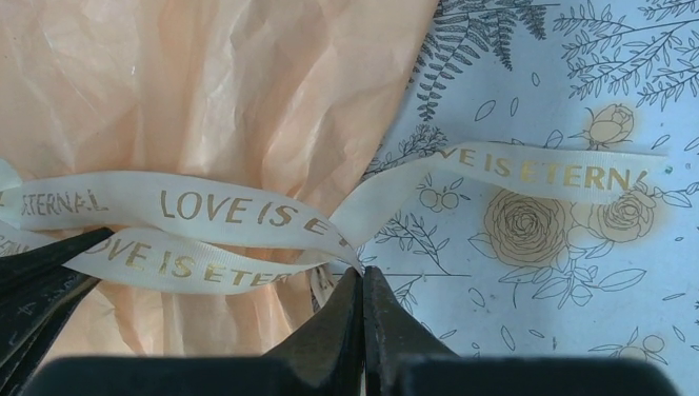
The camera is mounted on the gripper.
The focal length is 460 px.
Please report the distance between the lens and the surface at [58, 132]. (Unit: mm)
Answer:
206 millimeters
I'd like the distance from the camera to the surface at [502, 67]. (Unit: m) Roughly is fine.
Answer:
0.21 meters
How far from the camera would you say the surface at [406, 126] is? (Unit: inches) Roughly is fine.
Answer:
9 inches
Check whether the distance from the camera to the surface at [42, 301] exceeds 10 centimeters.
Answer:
yes
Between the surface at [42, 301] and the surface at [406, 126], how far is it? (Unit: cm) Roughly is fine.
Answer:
17 centimeters
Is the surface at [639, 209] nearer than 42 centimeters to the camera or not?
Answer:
yes
